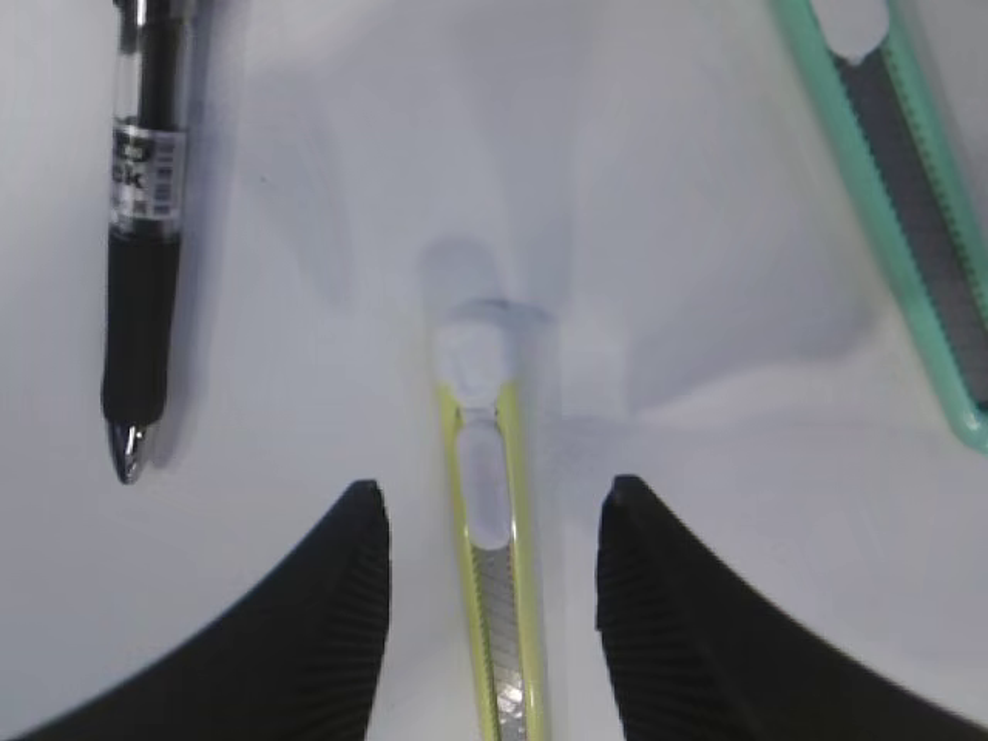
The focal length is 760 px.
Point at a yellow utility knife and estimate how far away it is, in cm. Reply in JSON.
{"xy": [474, 348], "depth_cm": 13.5}
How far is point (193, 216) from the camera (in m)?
0.14
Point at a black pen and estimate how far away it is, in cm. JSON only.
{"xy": [156, 27], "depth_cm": 12.0}
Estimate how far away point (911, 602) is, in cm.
16.1
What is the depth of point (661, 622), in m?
0.09
